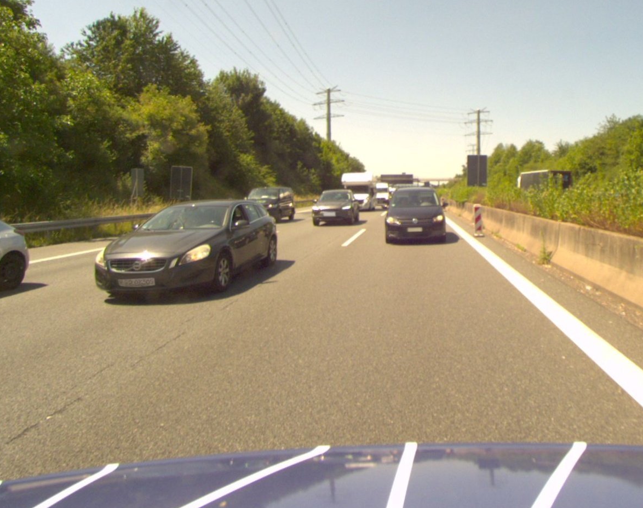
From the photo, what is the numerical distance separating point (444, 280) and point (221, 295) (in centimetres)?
386

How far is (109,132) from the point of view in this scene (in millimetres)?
35893

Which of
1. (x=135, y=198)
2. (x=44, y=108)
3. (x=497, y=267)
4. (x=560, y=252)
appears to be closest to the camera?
(x=560, y=252)

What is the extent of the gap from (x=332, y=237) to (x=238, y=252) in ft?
29.9

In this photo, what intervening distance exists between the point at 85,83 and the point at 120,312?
29908 millimetres

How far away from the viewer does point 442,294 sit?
7789mm

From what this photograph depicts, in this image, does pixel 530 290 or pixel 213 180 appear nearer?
pixel 530 290

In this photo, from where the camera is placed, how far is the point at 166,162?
116 feet

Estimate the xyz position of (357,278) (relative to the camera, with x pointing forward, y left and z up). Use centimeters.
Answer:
(970, -78, -46)

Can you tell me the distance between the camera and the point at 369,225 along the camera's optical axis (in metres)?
23.2

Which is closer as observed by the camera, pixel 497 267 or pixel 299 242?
pixel 497 267

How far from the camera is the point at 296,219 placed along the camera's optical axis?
3071 centimetres

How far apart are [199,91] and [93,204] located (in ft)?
62.6

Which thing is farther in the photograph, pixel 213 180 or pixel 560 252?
pixel 213 180

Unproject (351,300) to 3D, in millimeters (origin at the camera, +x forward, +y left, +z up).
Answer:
(7801, -539, -697)

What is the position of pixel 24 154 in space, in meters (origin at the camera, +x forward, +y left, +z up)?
(22.66, 11.76, 4.24)

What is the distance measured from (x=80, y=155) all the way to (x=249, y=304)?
984 inches

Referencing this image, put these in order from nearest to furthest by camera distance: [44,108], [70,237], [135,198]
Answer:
[70,237] → [44,108] → [135,198]

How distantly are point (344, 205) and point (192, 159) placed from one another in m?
16.9

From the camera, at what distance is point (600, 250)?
682 cm

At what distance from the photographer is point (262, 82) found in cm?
7009

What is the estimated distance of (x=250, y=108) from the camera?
69.7 meters

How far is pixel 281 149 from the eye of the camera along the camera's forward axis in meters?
76.5
